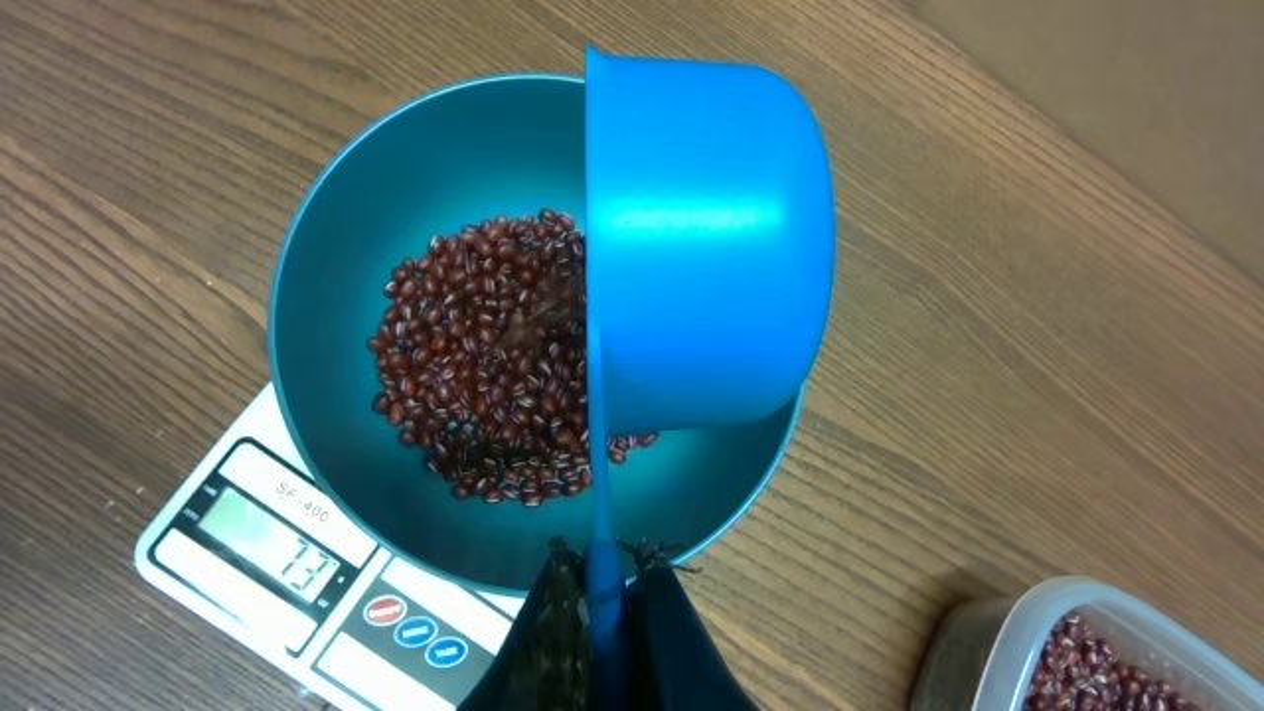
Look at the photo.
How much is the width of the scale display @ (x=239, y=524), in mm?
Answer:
Looks like 18 mm.
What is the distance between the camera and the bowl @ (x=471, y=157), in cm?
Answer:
The depth is 23.5 cm.
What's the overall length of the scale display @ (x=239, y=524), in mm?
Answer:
around 51 mm
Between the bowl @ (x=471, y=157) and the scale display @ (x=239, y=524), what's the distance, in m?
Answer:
Straight line: 0.164 m.
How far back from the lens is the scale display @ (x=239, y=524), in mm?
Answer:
I'd estimate 241 mm.
